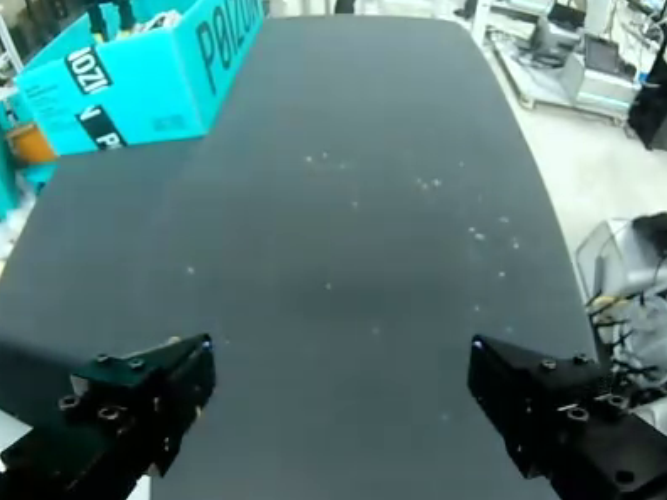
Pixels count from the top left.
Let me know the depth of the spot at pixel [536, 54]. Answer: 1768 mm
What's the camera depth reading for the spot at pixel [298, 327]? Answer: 285 mm
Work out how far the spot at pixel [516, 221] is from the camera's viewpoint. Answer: 329 mm
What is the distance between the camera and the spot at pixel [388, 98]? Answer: 444 mm
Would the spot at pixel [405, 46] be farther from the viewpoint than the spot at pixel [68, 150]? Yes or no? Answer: yes
